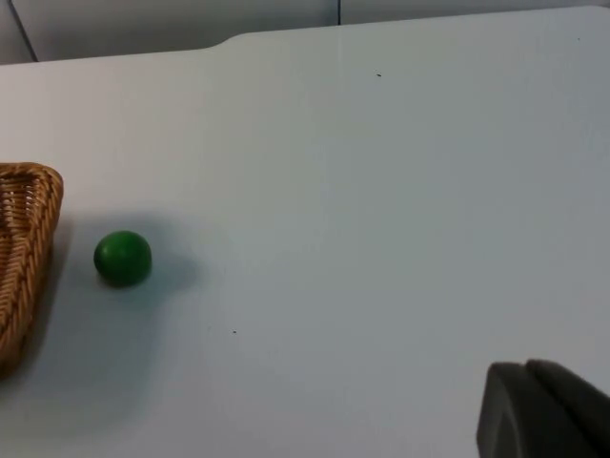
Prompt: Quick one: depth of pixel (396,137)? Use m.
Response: Somewhere near 0.585 m.

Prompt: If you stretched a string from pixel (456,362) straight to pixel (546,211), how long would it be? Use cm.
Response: It's about 18.0 cm.

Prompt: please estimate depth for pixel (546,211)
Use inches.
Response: 20.1 in or so.

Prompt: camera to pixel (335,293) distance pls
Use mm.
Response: It's about 459 mm away.

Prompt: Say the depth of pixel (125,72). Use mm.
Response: Estimated at 684 mm.

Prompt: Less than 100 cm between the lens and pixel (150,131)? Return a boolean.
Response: True

